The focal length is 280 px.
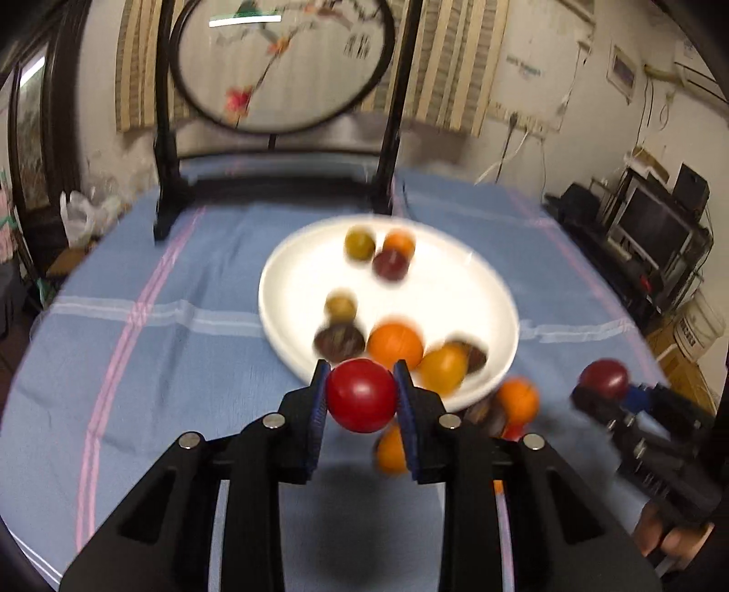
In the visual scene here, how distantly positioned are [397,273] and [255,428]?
0.244 meters

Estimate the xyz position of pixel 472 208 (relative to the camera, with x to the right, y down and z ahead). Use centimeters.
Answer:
(23.0, -18.7, 52.2)

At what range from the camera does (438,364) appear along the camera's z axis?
0.620 feet

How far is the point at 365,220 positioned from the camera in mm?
349

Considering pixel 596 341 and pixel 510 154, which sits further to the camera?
pixel 510 154

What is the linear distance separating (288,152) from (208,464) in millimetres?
388

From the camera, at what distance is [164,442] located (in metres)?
0.152

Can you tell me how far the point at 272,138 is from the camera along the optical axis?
1.078 feet

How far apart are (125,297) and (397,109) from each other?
424 millimetres

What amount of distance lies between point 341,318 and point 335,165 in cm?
45.3

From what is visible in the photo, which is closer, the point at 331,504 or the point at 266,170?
the point at 331,504

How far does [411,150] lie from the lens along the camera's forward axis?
0.999 meters

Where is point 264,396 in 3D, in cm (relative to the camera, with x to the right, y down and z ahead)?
(-7.5, 7.5, 20.1)

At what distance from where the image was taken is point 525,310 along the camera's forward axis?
317 mm

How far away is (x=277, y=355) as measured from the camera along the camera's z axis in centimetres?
23.0

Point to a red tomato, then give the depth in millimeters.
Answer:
(361, 394), 101 millimeters

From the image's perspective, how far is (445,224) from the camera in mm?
449

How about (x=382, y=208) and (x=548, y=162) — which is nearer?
(x=382, y=208)
